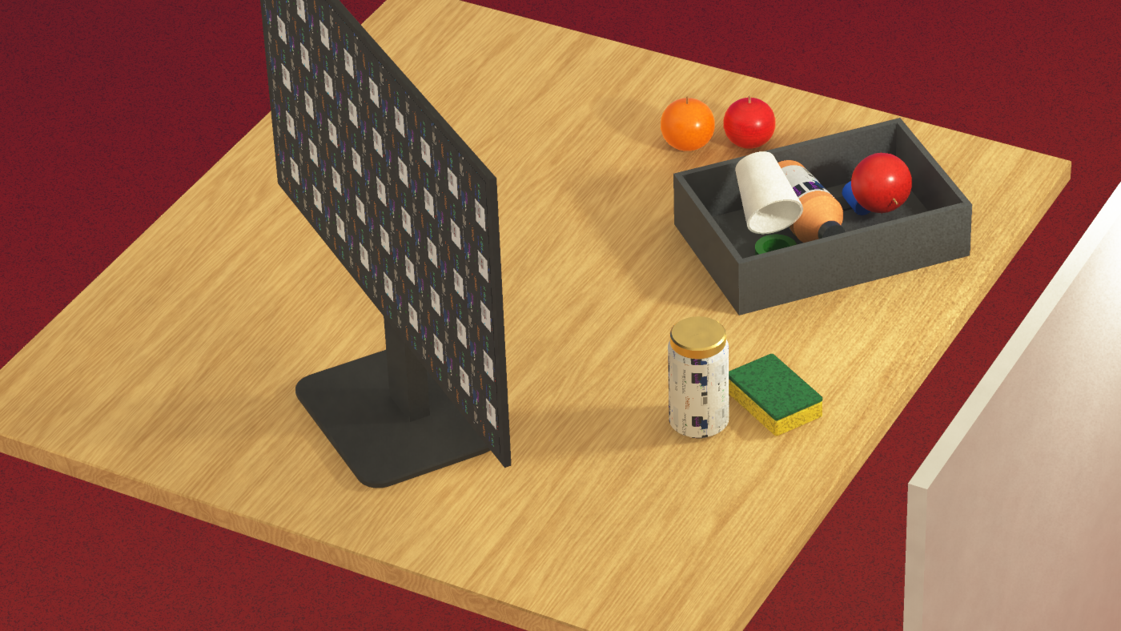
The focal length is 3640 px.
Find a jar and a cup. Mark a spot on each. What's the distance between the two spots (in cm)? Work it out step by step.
Jar: at (698, 377), depth ≈ 403.7 cm
Cup: at (766, 194), depth ≈ 428.1 cm
Offset across the image ≈ 22.9 cm
Depth offset = 428.1 − 403.7 = 24.4 cm
Distance = √(offset across the image² + depth offset²) = √(22.9² + 24.4²) = 33.5 cm
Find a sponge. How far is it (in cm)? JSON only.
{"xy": [774, 394], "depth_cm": 410.9}
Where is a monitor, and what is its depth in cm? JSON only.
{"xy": [393, 245], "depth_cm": 395.1}
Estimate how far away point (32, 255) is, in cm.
565.6
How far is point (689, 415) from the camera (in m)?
4.071
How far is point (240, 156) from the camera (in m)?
4.572
